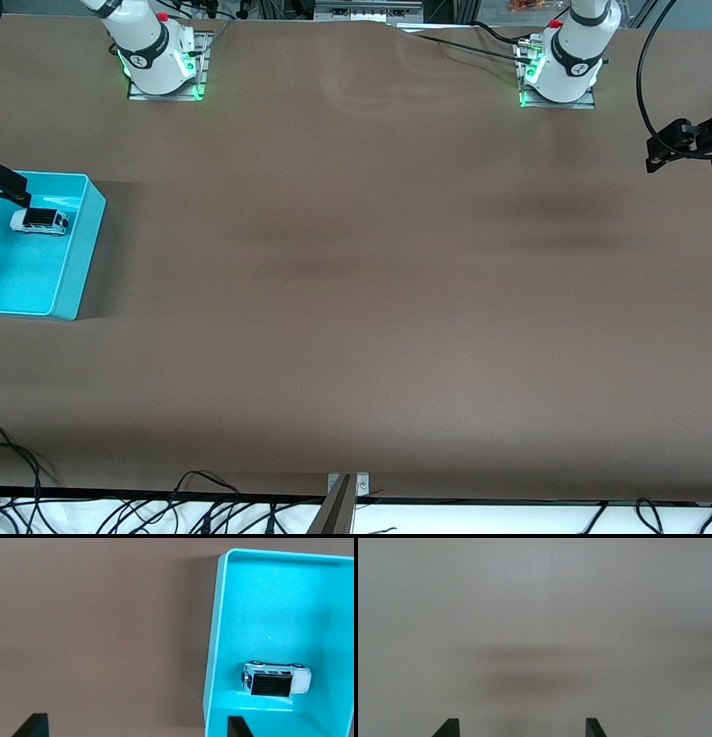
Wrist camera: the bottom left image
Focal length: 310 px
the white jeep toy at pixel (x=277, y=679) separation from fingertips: 16.4 in
